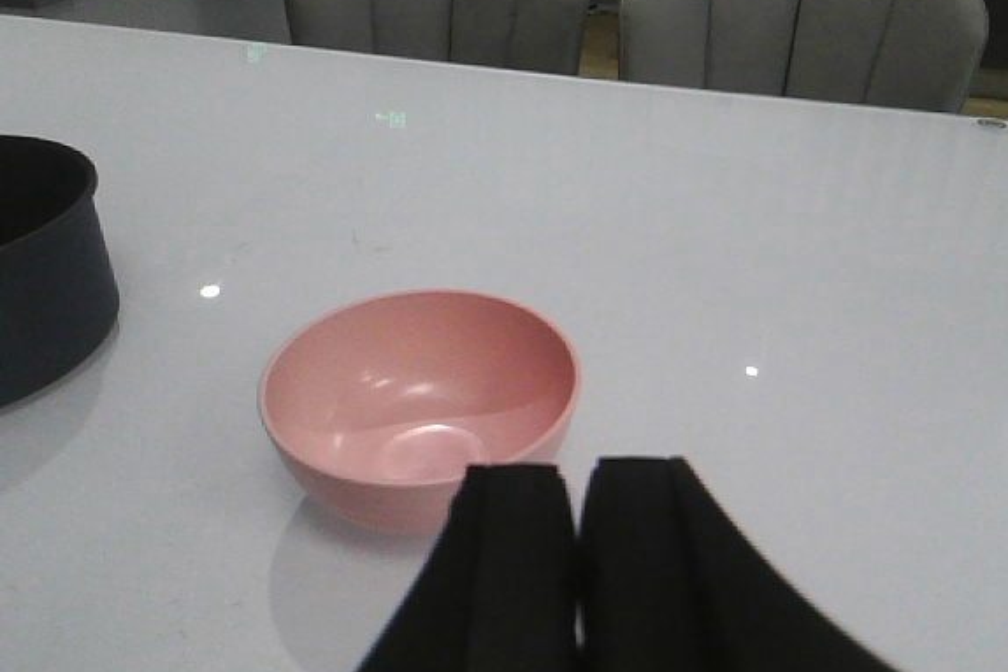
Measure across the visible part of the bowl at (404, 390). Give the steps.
Real span: about 13.3 cm
Edge pixels: (294, 474), (548, 321)
Span in pixels = sqrt((548 - 294)^2 + (474 - 321)^2) = 297 px
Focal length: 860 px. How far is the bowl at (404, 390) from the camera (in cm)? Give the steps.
Distance = focal length * real span / span in pixels = 860 * 13.3 / 297 = 38.5 cm
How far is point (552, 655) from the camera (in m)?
0.08
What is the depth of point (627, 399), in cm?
44.8
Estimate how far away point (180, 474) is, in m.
0.39
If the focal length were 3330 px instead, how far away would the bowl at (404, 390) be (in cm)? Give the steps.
Distance = focal length * real span / span in pixels = 3330 * 13.3 / 297 = 149.1 cm
